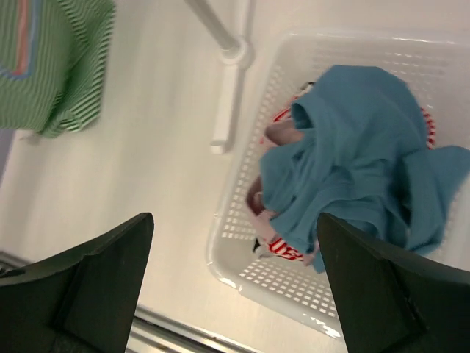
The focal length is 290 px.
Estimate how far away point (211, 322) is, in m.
0.464
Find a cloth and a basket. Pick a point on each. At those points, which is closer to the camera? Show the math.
Cloth: pixel (361, 167), depth ≈ 30.0 cm
Basket: pixel (431, 62), depth ≈ 33.4 cm
Depths: 30.0 < 33.4
Answer: cloth
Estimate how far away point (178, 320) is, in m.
0.484
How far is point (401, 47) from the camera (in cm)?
33.6
